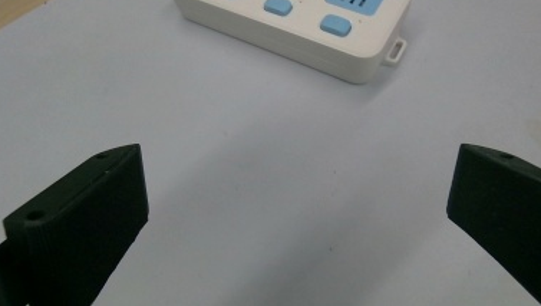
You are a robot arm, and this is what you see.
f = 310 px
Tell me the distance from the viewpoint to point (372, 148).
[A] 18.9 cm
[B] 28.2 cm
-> A
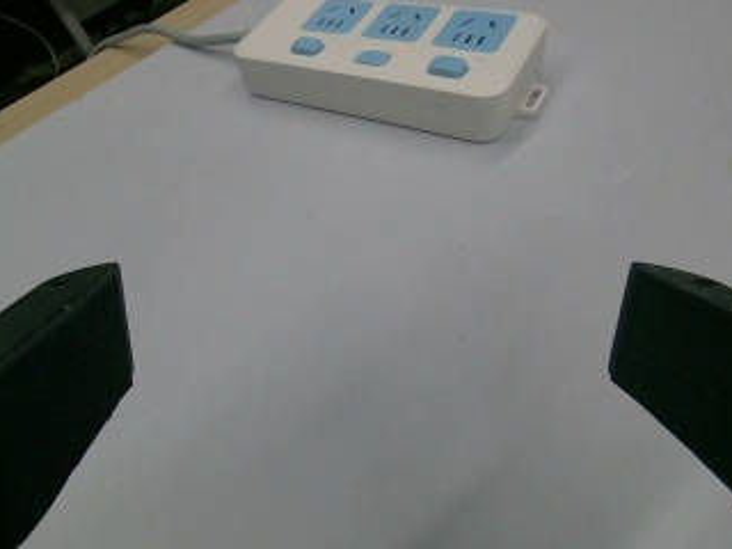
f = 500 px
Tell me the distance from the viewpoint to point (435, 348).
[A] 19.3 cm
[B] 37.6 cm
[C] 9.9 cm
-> A
